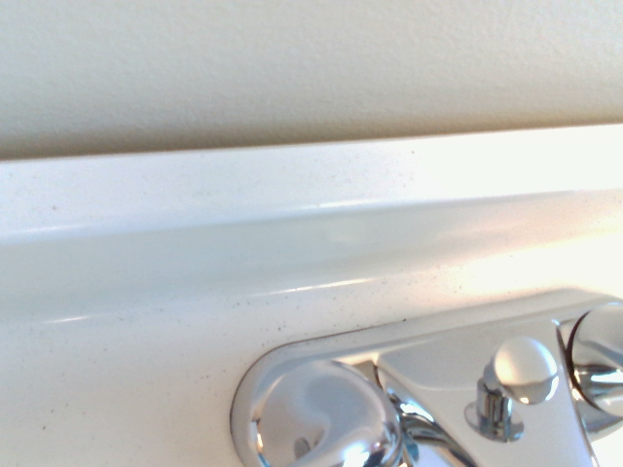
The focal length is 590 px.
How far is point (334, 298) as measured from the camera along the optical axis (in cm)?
19.5

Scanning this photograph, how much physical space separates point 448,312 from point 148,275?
10.1cm

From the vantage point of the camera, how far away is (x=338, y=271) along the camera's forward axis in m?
0.195

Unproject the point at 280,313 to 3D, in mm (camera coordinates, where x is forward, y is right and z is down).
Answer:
(189, -10, 28)

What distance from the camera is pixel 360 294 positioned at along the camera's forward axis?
198 millimetres

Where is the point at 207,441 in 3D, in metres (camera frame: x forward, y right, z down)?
(0.175, -0.031, 0.063)

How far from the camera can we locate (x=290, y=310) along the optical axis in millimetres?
190

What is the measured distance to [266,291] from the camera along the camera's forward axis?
0.189 metres

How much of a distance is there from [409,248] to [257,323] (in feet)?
0.185

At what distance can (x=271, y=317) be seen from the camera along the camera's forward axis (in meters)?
0.188

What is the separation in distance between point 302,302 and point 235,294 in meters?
0.022

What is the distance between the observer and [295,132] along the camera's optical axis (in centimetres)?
20.6

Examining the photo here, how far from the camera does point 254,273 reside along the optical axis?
184 millimetres

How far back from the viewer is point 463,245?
0.207 metres

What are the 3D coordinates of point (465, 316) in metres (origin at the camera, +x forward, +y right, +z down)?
(0.205, 0.053, 0.031)
